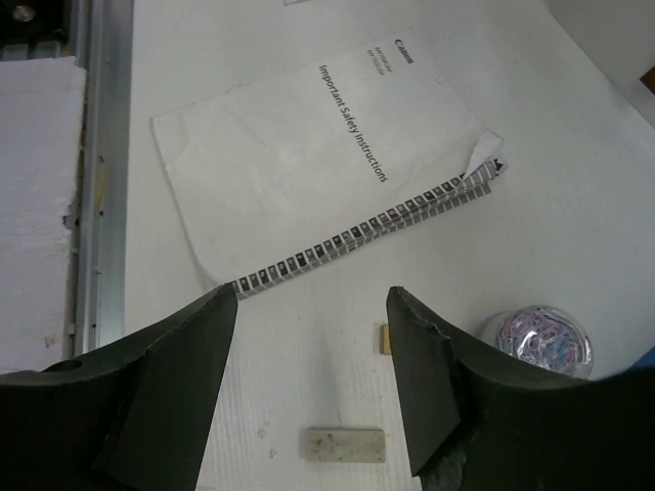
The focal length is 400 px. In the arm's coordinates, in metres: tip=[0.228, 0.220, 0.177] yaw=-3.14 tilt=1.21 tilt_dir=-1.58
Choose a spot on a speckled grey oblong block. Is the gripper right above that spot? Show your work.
Speckled grey oblong block: pixel (347, 445)
Where the gripper would land: (310, 341)
Offset right in the picture ≈ 0.027 m
Offset up in the picture ≈ -0.071 m
Picture right, in the arm's axes = (cos(yaw), sin(yaw)) = (cos(-3.14), sin(-3.14)) = (-1.000, -0.002)
Picture up, in the arm's axes = (-sin(yaw), cos(yaw)) = (0.002, -1.000)
Move = offset right × picture right + offset up × picture up = 0.027 × (-1.000, -0.002) + (-0.071) × (0.002, -1.000) = (-0.027, 0.071) m
New position = tip + move = (0.228, 0.220) + (-0.027, 0.071) = (0.201, 0.291) m
Length of the move = √((-0.027)² + 0.071²) = 0.076 m
Lined up (within 0.02 m)? 0.076 ≥ 0.02, so no
